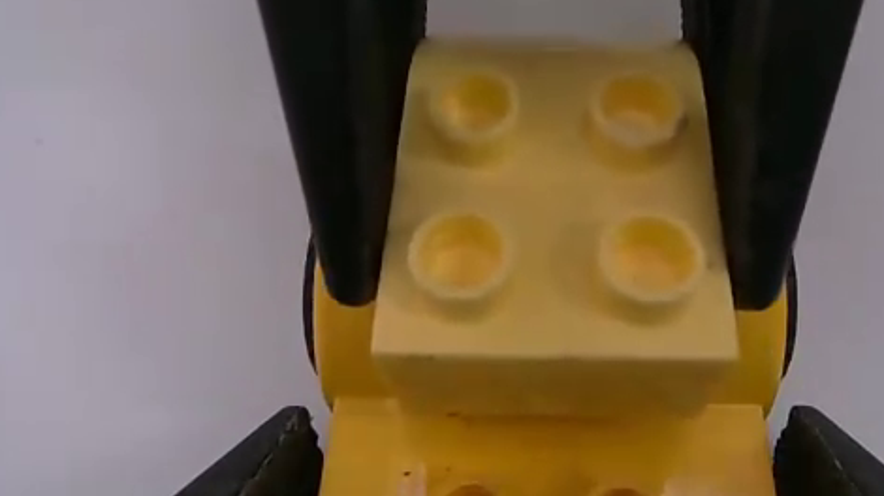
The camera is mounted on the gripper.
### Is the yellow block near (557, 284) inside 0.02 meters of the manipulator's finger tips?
No

